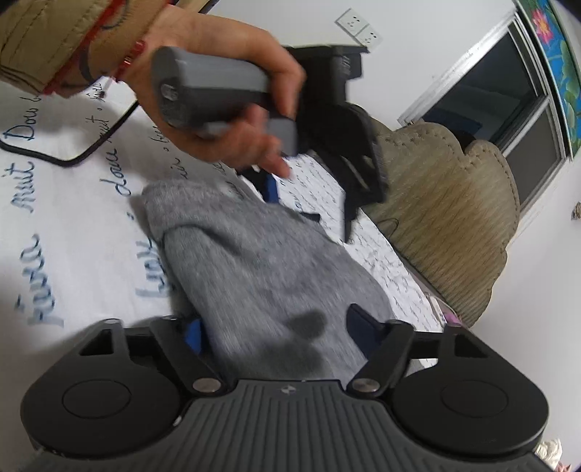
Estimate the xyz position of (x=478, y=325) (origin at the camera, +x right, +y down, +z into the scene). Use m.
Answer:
(1.595, 0.703, 1.772)

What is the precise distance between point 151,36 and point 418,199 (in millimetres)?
1165

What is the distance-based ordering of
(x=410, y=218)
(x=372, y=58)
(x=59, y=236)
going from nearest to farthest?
1. (x=59, y=236)
2. (x=372, y=58)
3. (x=410, y=218)

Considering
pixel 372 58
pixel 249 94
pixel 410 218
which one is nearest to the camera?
pixel 249 94

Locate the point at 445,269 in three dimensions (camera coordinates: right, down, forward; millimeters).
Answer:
(893, 160, 1344)

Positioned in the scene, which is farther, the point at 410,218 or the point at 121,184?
the point at 410,218

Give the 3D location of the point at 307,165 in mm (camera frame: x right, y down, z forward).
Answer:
(49, -196, 677)

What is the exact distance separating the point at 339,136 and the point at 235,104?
0.303ft

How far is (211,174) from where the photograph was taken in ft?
0.817

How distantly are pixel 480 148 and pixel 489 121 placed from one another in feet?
0.829

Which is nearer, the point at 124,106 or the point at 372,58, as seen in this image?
the point at 124,106

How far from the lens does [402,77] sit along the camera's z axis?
83.5 cm

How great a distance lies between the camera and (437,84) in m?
0.852

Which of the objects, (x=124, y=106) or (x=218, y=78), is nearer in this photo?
(x=218, y=78)

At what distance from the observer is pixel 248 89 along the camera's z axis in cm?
13.1

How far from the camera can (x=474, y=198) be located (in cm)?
109.4

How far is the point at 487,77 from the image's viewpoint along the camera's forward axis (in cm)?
87.0

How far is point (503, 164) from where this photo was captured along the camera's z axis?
40.28 inches

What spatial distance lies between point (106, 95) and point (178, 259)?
8.58 inches

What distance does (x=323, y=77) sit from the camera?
16.2cm

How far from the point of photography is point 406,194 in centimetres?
105.4

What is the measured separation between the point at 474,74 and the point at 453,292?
128.7 cm

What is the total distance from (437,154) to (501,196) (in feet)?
1.860
